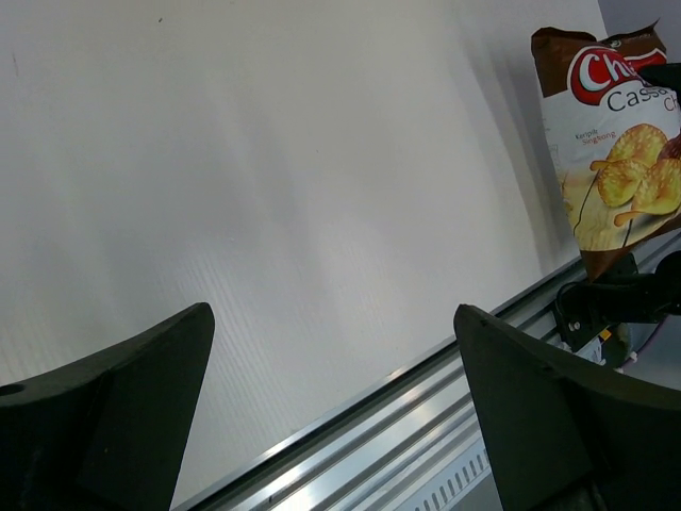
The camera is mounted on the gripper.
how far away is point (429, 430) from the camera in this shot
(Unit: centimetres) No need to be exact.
about 40 centimetres
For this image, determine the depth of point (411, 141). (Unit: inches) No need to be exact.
about 17 inches
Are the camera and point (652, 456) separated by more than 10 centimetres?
no
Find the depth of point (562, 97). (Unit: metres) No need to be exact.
about 0.45 metres
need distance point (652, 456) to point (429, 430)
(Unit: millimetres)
about 374 millimetres
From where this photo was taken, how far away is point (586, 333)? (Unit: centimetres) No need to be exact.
about 53 centimetres
